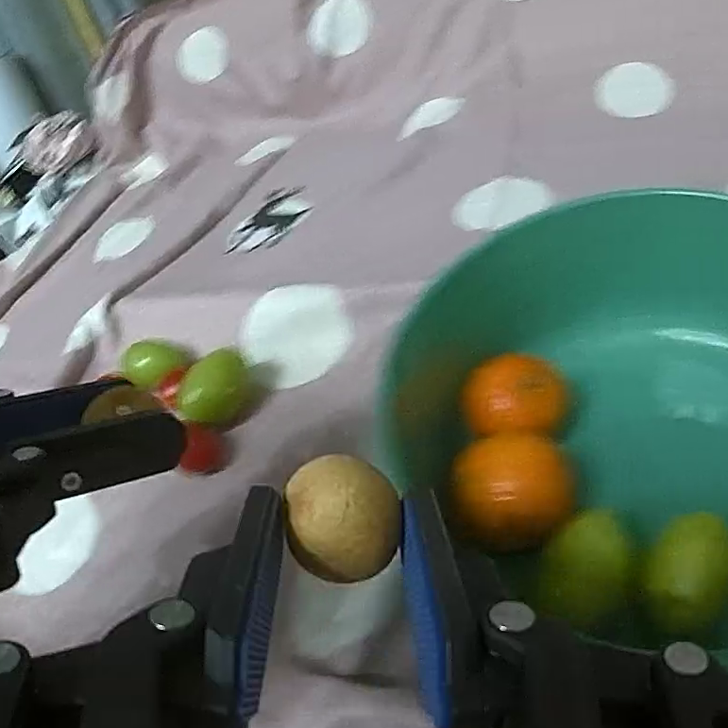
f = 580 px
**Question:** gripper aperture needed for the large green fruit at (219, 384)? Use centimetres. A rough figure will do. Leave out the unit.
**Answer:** 4

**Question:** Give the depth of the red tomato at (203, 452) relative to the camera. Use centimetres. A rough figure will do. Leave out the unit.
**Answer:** 29

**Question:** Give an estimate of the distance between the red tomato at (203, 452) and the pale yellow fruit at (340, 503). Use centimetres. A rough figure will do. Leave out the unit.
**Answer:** 20

